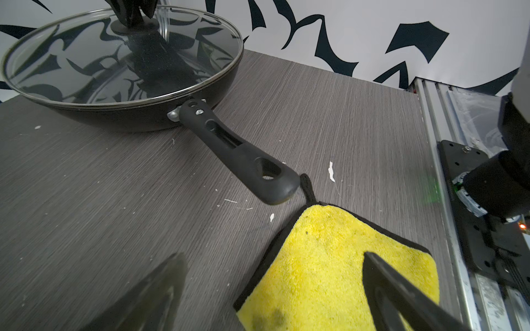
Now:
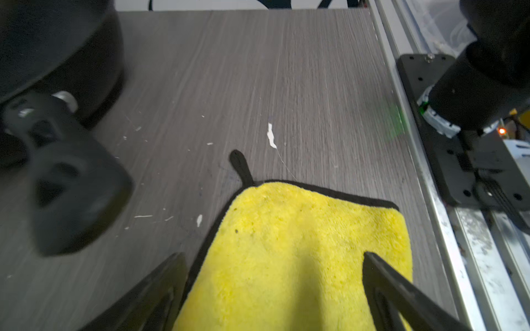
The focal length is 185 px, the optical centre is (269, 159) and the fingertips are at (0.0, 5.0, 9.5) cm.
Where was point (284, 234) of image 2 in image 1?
[342, 247]
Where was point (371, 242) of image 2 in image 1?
[408, 273]
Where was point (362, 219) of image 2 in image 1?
[402, 255]
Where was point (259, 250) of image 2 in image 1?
[321, 252]
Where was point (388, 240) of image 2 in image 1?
[422, 276]
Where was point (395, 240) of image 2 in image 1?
[428, 277]
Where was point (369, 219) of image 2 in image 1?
[408, 256]
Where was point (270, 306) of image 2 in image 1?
[326, 294]
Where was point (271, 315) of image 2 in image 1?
[327, 301]
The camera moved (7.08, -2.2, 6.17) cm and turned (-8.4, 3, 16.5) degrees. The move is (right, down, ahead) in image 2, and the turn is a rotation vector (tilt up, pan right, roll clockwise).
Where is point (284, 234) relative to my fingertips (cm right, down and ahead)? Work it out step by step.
Match in image 1: (342, 247)
Lens distortion: small
Without the rotation = (342, 247) rotated by (8.4, -3, -16.5) degrees = (345, 194)
Shift in x = 345 - 284 = 61 px
Pixels from centre = 345 - 269 = 76 px
Depth = (focal length · move right - pixels from centre · move ahead) / shift = (185 · 7.08 - 76 · 6.17) / 61 = (1309.8 - 468.92) / 61 = 840.88 / 61 = 13.8 cm
Right of the camera ≈ 1.1 cm
Down from the camera ≈ 5.3 cm
Offset = (right, down, depth) - fingertips = (1.1, 5.3, 13.8) - (0.0, 5.0, 9.5) = (1.1, 0.3, 4.3) cm
Would the fingertips close on that exact spot? no
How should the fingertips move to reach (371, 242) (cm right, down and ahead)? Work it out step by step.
Match in image 1: (408, 273)
Lens distortion: small
Without the rotation = (408, 273) rotated by (8.4, -3, -16.5) degrees = (406, 198)
Shift in y = 198 - 242 = -44 px
Pixels from centre = 198 - 159 = 39 px
Depth = (focal length · move down - pixels from centre · move ahead) / shift = (185 · (-2.2) - 39 · 6.17) / (-44) = (-407 - 240.63) / (-44) = -647.63 / (-44) = 14.7 cm
Right of the camera ≈ 8.1 cm
Down from the camera ≈ 6.1 cm
Offset = (right, down, depth) - fingertips = (8.1, 6.1, 14.7) - (0.0, 5.0, 9.5) = (8.1, 1.1, 5.2) cm
Would the fingertips close on that exact spot? no
